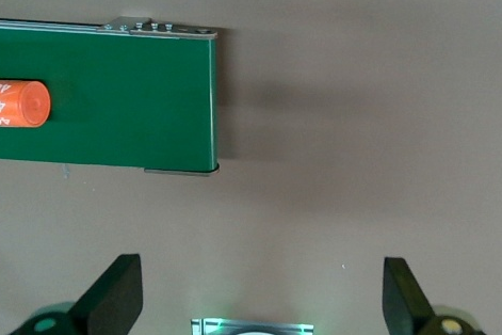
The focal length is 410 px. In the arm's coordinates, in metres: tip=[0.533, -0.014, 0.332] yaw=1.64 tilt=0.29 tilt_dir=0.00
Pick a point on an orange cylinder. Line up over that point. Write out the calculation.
Orange cylinder: pixel (0, 104)
Spot straight below the gripper: (287, 54)
Gap right in the image ≈ -0.271 m
Gap up in the image ≈ -0.019 m
Image right, in the arm's axes = (cos(yaw), sin(yaw)) = (cos(1.64), sin(1.64)) = (-0.069, 0.998)
Image up, in the arm's axes = (-sin(yaw), cos(yaw)) = (-0.998, -0.069)
Move = gap right × image right + gap up × image up = -0.271 × (-0.069, 0.998) + (-0.019) × (-0.998, -0.069) = (0.038, -0.269) m
New position = tip + move = (0.533, -0.014) + (0.038, -0.269) = (0.571, -0.283) m
Distance to move = √(0.038² + (-0.269)²) = 0.272 m
Already lined up (within 0.02 m)? 0.272 ≥ 0.02, so no
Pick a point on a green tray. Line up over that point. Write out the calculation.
Green tray: pixel (131, 88)
Spot straight below the gripper: (287, 54)
Gap right in the image ≈ -0.156 m
Gap up in the image ≈ -0.016 m
Image right, in the arm's axes = (cos(yaw), sin(yaw)) = (cos(1.64), sin(1.64)) = (-0.069, 0.998)
Image up, in the arm's axes = (-sin(yaw), cos(yaw)) = (-0.998, -0.069)
Move = gap right × image right + gap up × image up = -0.156 × (-0.069, 0.998) + (-0.016) × (-0.998, -0.069) = (0.027, -0.155) m
New position = tip + move = (0.533, -0.014) + (0.027, -0.155) = (0.560, -0.169) m
Distance to move = √(0.027² + (-0.155)²) = 0.157 m
Already lined up (within 0.02 m)? 0.157 ≥ 0.02, so no
